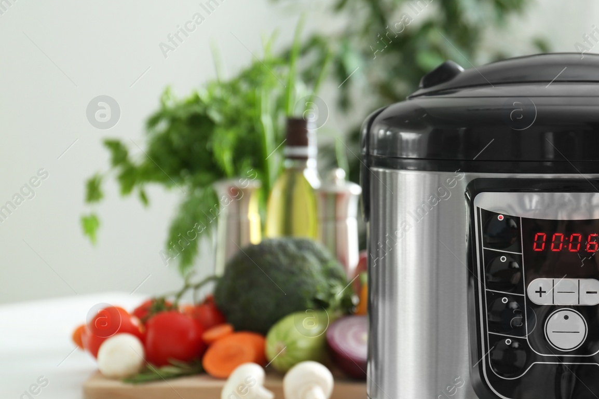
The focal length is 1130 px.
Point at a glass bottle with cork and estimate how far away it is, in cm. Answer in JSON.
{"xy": [295, 186], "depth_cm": 125.8}
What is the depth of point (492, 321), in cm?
83.4
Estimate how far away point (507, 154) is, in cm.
81.7
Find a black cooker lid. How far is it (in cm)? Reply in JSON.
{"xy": [571, 120], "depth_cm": 81.0}
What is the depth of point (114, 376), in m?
1.067
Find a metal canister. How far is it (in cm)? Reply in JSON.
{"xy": [339, 218], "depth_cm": 127.4}
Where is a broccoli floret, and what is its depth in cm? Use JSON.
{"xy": [280, 283], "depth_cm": 112.6}
